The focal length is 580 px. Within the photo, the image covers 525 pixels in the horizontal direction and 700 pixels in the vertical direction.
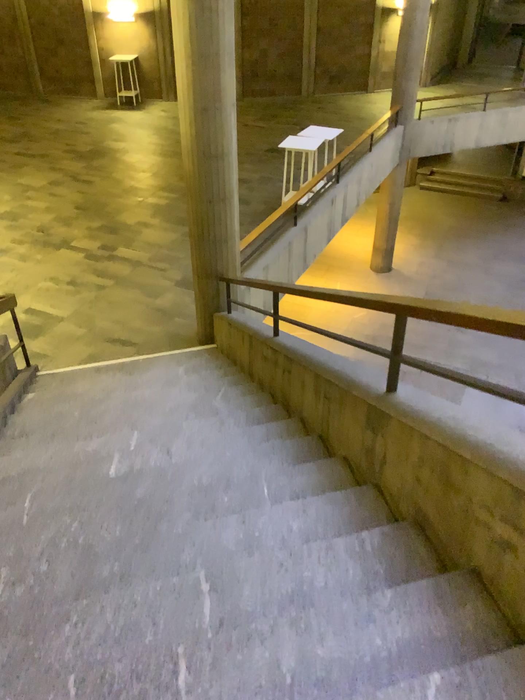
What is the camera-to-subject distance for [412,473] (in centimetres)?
213

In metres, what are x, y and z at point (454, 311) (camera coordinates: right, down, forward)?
(0.60, -0.10, 1.80)

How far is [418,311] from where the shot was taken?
6.60 ft

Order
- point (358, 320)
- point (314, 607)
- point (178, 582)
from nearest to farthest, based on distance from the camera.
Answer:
point (314, 607) → point (178, 582) → point (358, 320)

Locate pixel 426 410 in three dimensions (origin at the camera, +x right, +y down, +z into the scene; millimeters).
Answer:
(627, 257, 2197)

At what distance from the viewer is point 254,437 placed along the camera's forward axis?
3.38m

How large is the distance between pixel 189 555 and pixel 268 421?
1550 mm

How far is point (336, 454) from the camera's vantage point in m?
2.94

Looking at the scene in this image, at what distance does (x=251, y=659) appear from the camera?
1572 mm

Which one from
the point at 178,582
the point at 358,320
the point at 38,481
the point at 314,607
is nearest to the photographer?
the point at 314,607

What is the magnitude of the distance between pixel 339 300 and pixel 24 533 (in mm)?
1712

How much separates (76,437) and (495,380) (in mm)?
2774

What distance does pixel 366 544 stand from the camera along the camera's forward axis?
6.88 ft

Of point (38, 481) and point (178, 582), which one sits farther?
point (38, 481)

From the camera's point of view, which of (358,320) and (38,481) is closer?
(358,320)

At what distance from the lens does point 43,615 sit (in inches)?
75.0

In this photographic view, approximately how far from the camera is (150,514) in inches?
100

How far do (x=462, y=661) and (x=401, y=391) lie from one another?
1.06m

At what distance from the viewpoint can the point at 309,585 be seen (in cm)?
192

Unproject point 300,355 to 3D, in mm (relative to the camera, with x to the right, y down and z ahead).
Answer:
(231, 76, 3396)

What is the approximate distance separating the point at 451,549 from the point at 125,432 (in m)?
2.37

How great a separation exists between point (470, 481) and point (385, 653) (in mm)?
545
